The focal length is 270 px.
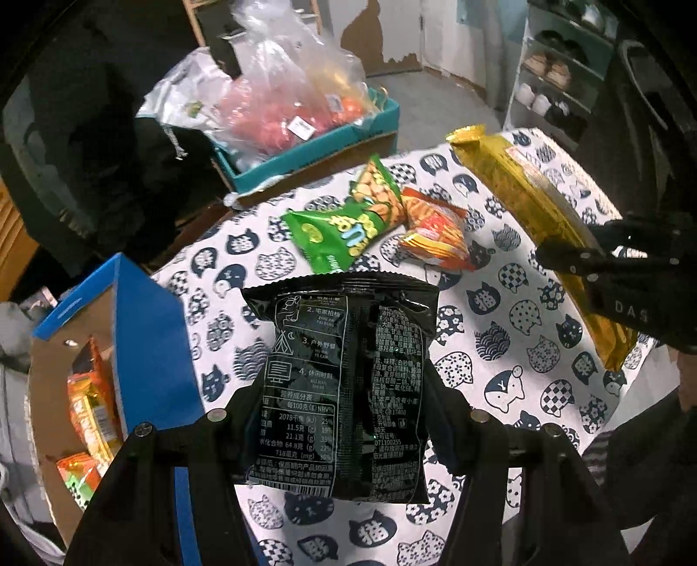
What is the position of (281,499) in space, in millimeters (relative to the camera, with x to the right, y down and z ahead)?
(-53, 169, 166)

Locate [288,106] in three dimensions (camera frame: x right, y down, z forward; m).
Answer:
(-0.095, -0.302, 0.348)

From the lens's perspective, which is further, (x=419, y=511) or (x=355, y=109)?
(x=355, y=109)

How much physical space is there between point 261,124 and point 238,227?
194 mm

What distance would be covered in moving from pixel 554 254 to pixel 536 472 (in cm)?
14.6

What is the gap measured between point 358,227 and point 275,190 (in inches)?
10.49

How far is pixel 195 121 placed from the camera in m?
0.347

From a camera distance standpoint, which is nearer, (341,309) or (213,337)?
(341,309)

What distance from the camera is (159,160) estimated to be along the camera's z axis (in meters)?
0.406

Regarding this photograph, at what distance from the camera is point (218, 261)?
0.268m

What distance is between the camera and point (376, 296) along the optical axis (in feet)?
0.371

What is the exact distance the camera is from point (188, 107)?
32.4 cm

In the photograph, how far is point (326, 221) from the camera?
9.19 inches

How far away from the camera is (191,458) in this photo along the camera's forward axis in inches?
2.03

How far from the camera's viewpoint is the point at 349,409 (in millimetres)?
87

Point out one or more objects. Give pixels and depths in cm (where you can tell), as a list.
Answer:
- green peanut bag [344,226]: 23.2 cm
- blue-sided cardboard box [143,348]: 16.5 cm
- orange-red stick-snack bag [435,230]: 22.7 cm
- teal box [313,152]: 40.7 cm
- shoe rack [562,87]
- black snack packet [344,383]: 9.1 cm

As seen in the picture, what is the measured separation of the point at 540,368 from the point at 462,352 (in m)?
0.088

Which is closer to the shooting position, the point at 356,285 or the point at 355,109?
the point at 356,285
